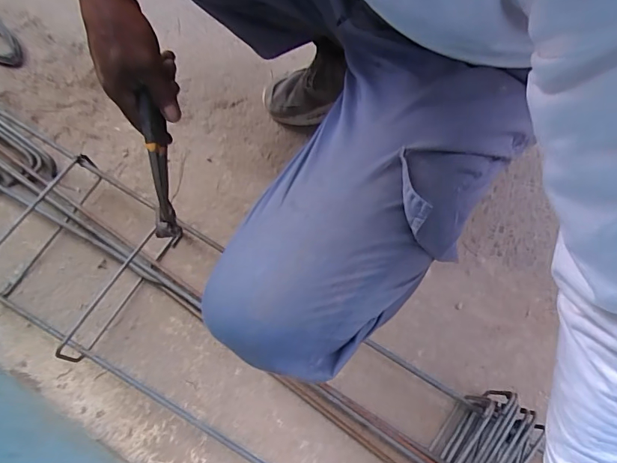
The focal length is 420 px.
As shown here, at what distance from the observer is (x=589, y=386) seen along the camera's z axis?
316 mm

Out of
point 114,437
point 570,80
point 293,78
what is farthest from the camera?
point 293,78

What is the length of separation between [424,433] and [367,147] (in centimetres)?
42.7

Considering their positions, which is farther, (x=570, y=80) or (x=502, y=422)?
(x=502, y=422)

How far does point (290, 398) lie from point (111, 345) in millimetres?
280

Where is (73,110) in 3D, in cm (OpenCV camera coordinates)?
(-45.0, -23.1, 82.2)

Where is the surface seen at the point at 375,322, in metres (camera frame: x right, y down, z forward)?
(0.062, 0.085, 0.387)

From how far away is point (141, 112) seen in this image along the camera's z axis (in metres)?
0.45

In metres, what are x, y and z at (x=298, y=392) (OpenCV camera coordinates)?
(-0.014, 0.232, 0.599)

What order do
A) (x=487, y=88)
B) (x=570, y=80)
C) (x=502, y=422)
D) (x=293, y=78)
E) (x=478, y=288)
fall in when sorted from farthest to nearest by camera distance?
(x=293, y=78) → (x=478, y=288) → (x=502, y=422) → (x=487, y=88) → (x=570, y=80)

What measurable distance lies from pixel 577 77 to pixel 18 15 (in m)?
1.05

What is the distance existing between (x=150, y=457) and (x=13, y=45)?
0.81 meters

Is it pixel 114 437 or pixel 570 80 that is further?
pixel 114 437

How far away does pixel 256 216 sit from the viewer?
0.39 m

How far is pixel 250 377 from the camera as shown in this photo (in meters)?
0.61

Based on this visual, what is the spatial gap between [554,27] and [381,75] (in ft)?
0.90

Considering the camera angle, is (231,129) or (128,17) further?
(231,129)

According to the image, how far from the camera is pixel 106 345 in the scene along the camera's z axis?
2.082 feet

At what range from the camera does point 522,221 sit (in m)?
0.69

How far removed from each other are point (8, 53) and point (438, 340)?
0.95 metres

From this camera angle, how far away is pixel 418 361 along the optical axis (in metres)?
0.62

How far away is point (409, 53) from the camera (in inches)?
16.48

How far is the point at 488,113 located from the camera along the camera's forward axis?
39.1 cm
